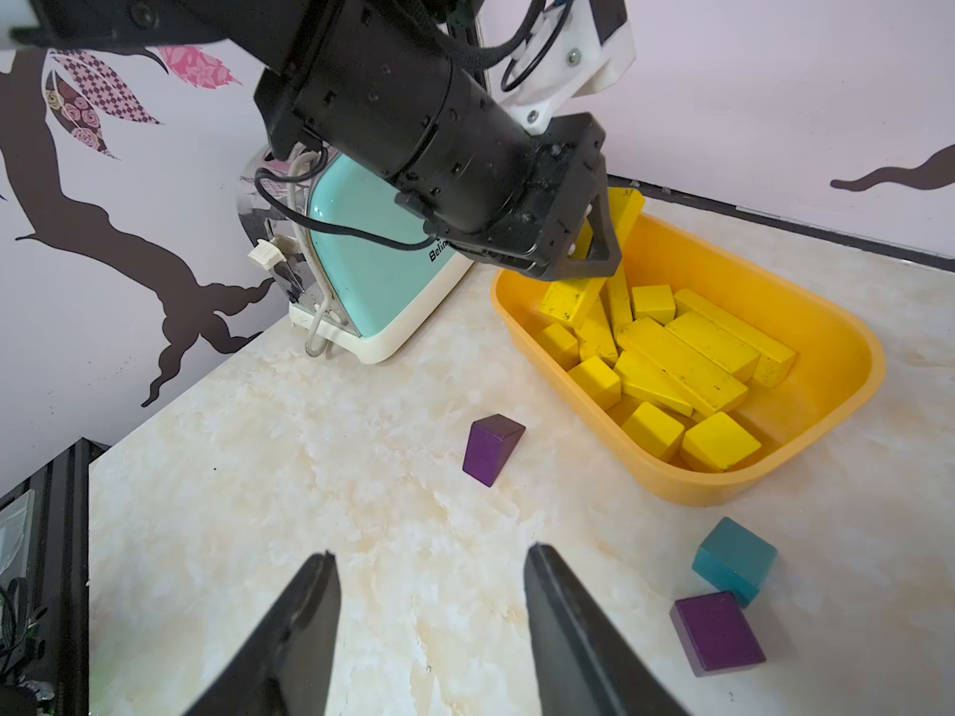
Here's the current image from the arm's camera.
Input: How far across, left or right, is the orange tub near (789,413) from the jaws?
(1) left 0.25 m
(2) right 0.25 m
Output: (2) right 0.25 m
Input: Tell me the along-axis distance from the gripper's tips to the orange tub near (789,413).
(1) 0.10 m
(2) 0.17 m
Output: (2) 0.17 m
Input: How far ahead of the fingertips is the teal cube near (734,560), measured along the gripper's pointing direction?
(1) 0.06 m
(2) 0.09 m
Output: (2) 0.09 m
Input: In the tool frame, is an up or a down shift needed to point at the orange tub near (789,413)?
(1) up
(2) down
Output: (2) down
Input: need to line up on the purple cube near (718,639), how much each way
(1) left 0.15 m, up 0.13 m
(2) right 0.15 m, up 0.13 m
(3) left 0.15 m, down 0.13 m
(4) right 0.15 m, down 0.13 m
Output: (4) right 0.15 m, down 0.13 m
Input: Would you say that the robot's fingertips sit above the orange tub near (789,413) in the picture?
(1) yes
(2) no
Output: (2) no
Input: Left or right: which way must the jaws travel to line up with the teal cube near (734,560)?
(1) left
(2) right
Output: (2) right
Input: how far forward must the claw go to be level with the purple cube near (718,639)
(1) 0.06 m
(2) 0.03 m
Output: (1) 0.06 m
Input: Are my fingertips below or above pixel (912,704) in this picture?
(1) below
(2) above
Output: (2) above
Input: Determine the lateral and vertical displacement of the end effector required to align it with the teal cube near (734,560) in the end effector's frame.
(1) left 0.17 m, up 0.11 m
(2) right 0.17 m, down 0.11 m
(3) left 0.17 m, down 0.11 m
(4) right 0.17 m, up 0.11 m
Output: (2) right 0.17 m, down 0.11 m
